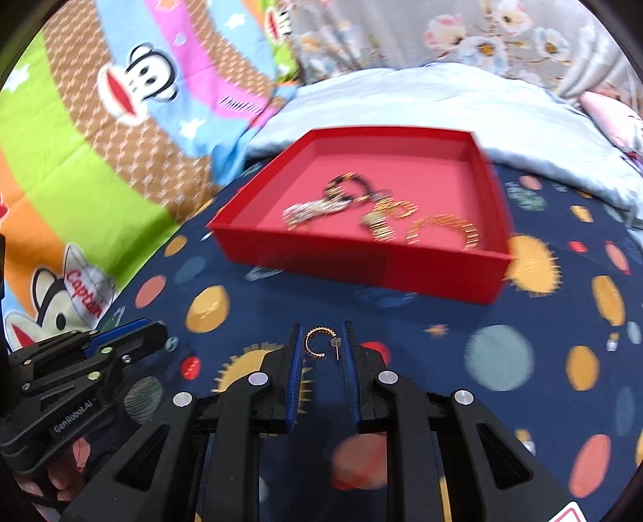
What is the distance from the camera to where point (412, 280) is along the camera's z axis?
161mm

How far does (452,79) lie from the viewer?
0.613 m

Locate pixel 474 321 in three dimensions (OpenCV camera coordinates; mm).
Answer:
(103, 35, 145)

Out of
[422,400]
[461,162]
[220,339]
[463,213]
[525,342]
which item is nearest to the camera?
[422,400]

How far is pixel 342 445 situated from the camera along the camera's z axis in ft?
0.383

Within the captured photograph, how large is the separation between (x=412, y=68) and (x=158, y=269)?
3.632 ft

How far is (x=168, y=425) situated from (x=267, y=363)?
4.6 centimetres

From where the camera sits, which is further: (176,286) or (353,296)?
(176,286)

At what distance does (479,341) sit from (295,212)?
0.657ft

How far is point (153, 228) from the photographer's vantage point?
299 mm

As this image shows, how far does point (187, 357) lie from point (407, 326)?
0.171m

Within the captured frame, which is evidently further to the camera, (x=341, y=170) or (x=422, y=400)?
(x=341, y=170)

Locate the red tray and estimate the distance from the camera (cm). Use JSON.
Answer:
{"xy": [361, 264], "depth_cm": 16.8}

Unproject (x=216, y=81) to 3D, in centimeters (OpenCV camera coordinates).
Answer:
(-26.8, -47.6, 45.1)

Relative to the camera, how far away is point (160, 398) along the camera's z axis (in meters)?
0.151

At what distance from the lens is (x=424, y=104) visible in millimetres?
405

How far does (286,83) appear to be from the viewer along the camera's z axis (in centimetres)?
65.6

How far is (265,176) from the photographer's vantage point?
26.5 cm
